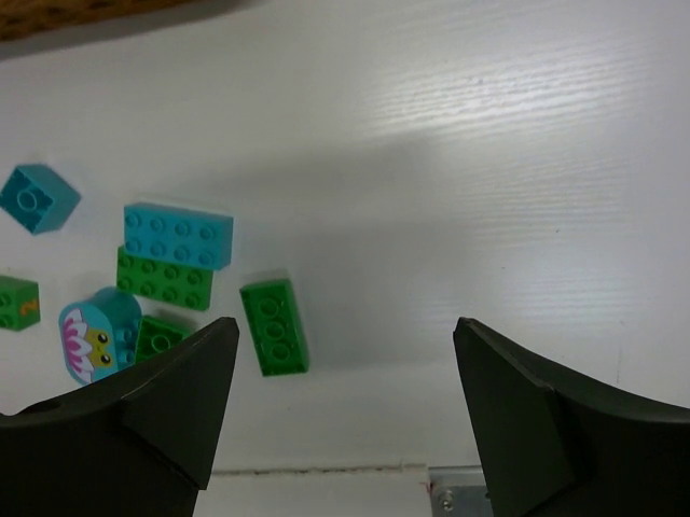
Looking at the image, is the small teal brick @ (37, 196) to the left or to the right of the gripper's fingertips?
left

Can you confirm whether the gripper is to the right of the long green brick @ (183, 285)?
yes

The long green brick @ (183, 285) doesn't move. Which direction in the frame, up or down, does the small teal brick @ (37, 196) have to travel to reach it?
down

